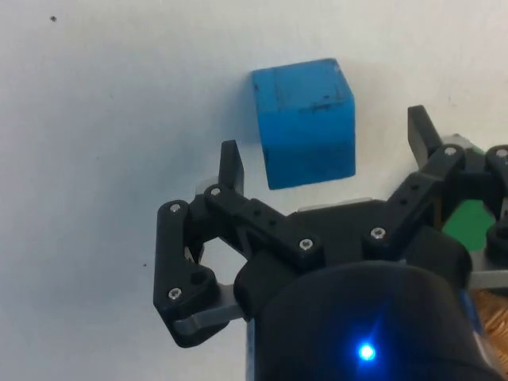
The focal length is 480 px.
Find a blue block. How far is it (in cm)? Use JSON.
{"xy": [304, 99], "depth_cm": 23.4}
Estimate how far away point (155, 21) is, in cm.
25.9
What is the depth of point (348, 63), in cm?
28.1
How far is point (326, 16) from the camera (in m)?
0.264
